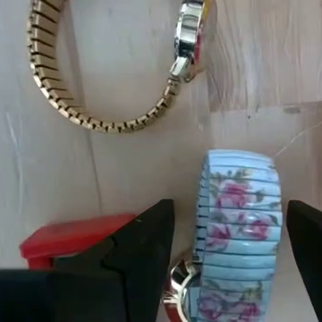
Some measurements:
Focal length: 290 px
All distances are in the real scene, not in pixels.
How distant is pixel x=170, y=237 from pixel x=52, y=183? No need to be exact. roughly 0.05 m
Give me the direct distance from pixel x=96, y=162 to pixel x=186, y=214. No need to be exact. roughly 0.04 m
So how far is pixel x=118, y=117 from pixel x=266, y=77? No need to be exact. roughly 0.06 m
Estimate how far from the lens pixel x=96, y=162 is. No need to be exact. roughly 0.11 m
Quick one: depth of pixel x=186, y=214? No need to be exact. roughly 0.11 m
